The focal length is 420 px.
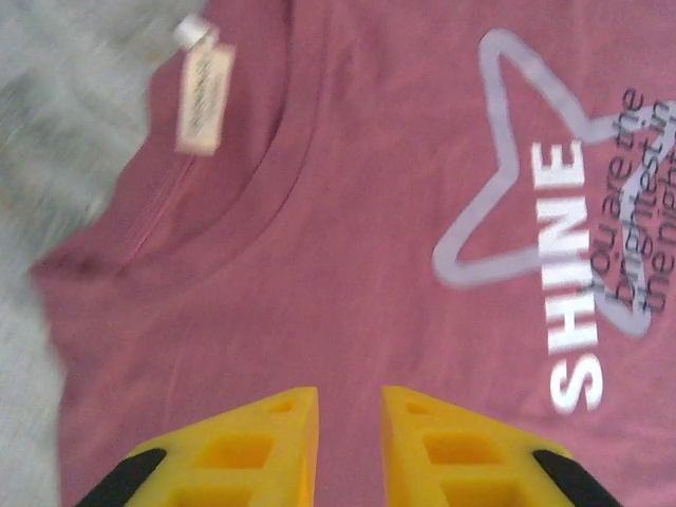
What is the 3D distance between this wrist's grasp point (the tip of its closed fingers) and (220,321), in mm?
103

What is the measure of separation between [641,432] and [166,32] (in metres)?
0.317

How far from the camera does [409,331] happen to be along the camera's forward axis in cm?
20.0

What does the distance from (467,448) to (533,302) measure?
0.539ft

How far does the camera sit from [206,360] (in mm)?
178

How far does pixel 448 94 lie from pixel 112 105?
0.154 metres

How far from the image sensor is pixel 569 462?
0.061 m

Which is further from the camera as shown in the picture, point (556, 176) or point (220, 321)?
point (556, 176)

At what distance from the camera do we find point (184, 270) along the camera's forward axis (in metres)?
0.177

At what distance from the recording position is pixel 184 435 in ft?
0.225

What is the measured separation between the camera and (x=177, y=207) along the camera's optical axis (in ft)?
0.579

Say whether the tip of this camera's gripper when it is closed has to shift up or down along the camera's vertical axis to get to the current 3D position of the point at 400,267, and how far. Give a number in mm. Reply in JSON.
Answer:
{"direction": "up", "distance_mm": 29}

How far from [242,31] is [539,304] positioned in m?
0.197

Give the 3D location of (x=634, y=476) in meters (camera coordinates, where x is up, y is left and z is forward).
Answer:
(-0.124, -0.162, 0.228)

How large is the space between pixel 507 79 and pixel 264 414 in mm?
209

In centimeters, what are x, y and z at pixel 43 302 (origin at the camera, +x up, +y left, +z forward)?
(-1.9, 12.0, 16.4)

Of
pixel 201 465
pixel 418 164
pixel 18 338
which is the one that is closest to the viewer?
pixel 201 465

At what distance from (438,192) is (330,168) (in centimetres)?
5.5

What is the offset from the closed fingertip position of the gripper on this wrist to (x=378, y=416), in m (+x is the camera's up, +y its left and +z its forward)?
(-0.042, -0.015, 0.102)

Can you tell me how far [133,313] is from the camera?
17.2 cm

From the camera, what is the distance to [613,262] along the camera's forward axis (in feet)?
0.747

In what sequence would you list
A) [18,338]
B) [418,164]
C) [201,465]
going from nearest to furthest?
1. [201,465]
2. [18,338]
3. [418,164]

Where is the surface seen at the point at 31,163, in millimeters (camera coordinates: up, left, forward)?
(36, 125, 164)

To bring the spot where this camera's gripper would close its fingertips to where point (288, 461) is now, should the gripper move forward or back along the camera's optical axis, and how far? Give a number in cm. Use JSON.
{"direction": "back", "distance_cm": 3.1}

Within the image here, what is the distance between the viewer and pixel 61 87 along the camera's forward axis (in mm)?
167

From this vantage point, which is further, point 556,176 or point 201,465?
point 556,176

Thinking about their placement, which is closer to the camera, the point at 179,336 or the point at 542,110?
the point at 179,336
